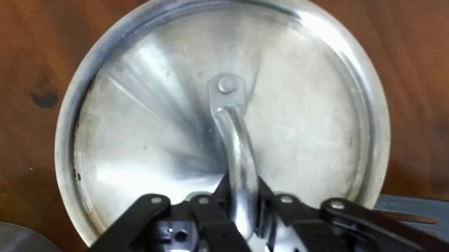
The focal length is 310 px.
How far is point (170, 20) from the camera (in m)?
0.16
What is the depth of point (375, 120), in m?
0.16
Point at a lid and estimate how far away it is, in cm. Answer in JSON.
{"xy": [139, 141], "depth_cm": 17.4}
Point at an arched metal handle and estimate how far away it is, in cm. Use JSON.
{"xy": [227, 84], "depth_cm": 16.5}
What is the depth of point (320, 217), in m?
0.12
